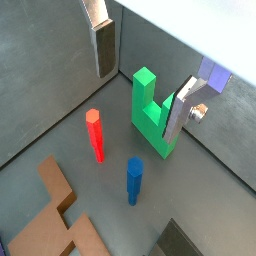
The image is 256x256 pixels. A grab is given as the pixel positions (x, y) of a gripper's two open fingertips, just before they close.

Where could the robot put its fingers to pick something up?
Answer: [[119, 176], [148, 182]]

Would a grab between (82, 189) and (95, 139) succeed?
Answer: No

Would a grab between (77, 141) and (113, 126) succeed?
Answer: Yes

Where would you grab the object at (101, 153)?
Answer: [[82, 136], [107, 128]]

